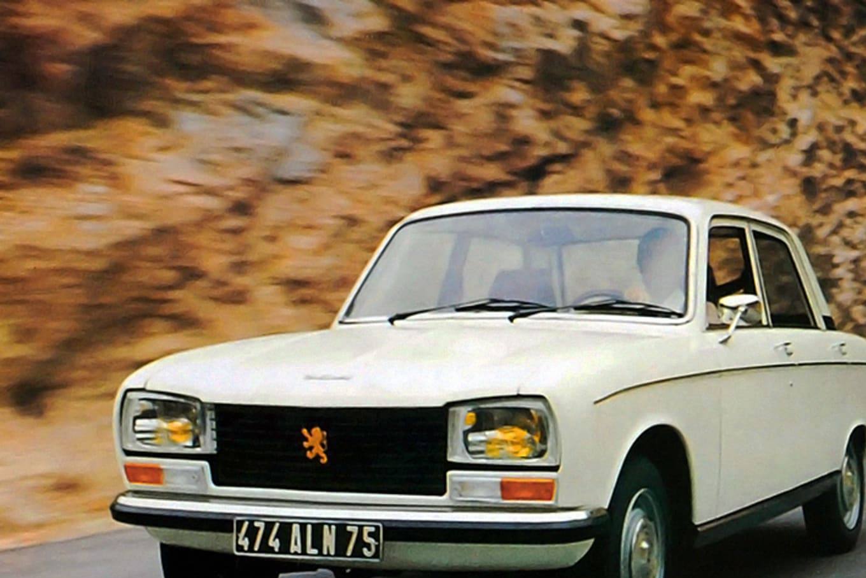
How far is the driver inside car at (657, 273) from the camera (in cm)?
584.8
